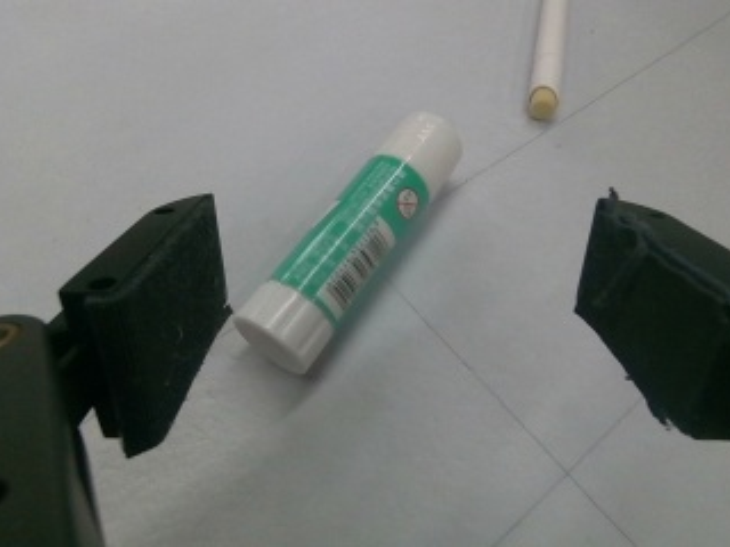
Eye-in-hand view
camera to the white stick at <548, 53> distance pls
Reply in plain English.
Relative to the camera, the white stick at <548, 53> sits at a depth of 213 mm.

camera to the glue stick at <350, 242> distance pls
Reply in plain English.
Relative to the camera, the glue stick at <350, 242> sits at a depth of 144 mm.

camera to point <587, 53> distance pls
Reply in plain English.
Relative to the camera, point <587, 53> sits at a depth of 229 mm.

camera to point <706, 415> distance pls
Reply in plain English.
Relative to the camera, point <706, 415> sits at a depth of 74 mm.

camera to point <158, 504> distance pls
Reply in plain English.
Relative to the camera, point <158, 504> sits at a depth of 128 mm.

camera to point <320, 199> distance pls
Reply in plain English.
Relative to the camera, point <320, 199> sits at a depth of 183 mm.

